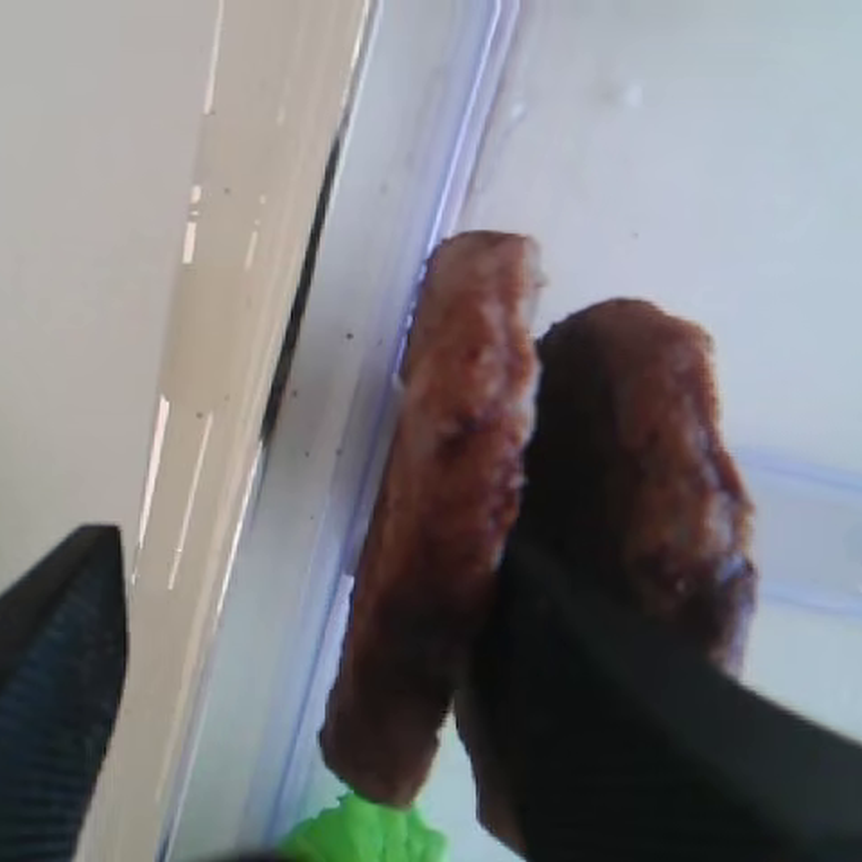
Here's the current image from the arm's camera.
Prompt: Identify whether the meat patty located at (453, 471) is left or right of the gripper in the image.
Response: Looks like right.

